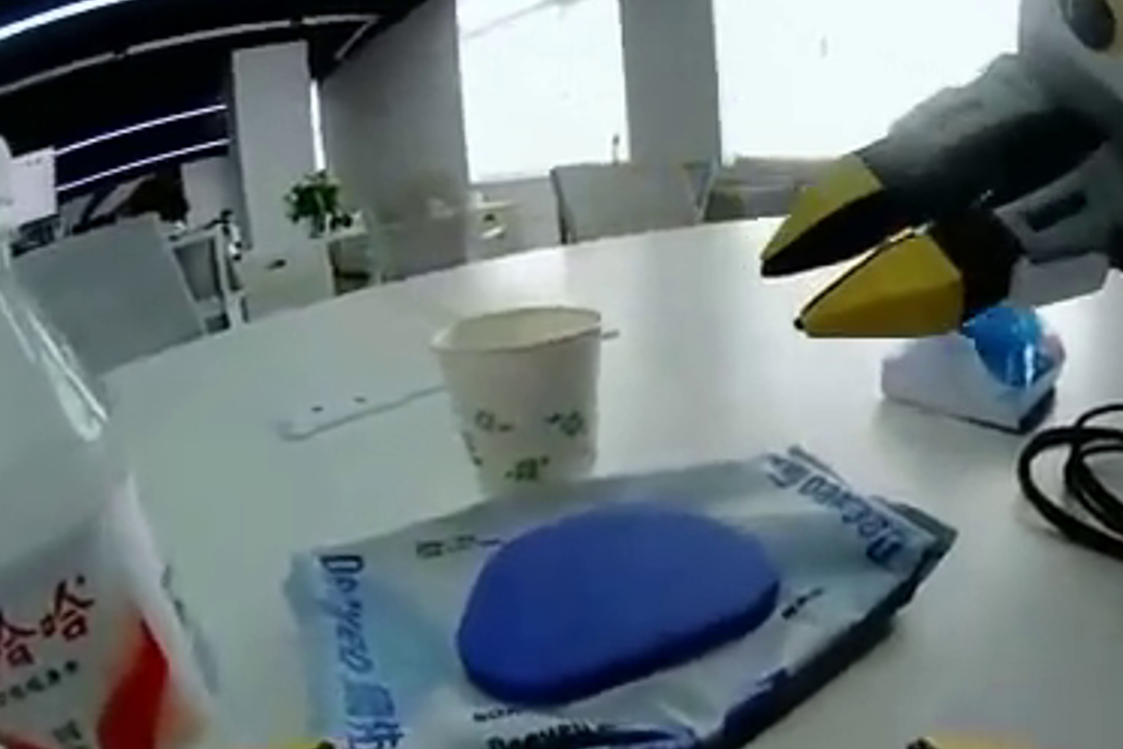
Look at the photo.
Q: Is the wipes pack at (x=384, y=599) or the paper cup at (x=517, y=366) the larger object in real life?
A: The wipes pack
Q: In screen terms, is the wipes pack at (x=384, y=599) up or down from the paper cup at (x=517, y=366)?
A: Down
